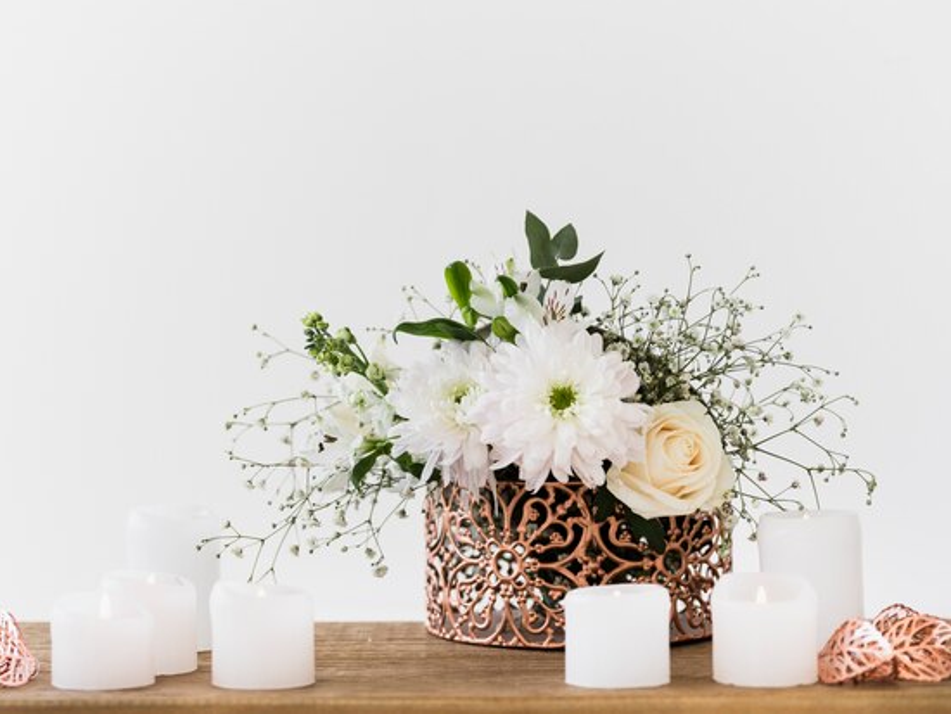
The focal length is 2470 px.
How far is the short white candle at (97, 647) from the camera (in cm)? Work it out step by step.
Endpoints: (49, 639), (154, 639)
True size ≈ 5.1 cm
Size in pixels = 154 - 49 = 105 px
Distance from the camera = focal length * true size / size in pixels = 2470 * 5.1 / 105 = 120.0 cm
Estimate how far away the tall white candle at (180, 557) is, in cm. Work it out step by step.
Endpoints: (138, 506), (207, 651)
True size ≈ 8.7 cm
Size in pixels = sqrt((207 - 138)^2 + (651 - 506)^2) = 161 px
Distance from the camera = focal length * true size / size in pixels = 2470 * 8.7 / 161 = 133.5 cm
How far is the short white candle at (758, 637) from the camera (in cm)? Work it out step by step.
Endpoints: (763, 572), (763, 688)
True size ≈ 5.6 cm
Size in pixels = 688 - 572 = 116 px
Distance from the camera = focal length * true size / size in pixels = 2470 * 5.6 / 116 = 119.2 cm
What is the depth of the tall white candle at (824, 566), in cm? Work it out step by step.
Endpoints: (819, 510), (819, 648)
True size ≈ 7.2 cm
Size in pixels = 648 - 510 = 138 px
Distance from the camera = focal length * true size / size in pixels = 2470 * 7.2 / 138 = 128.9 cm
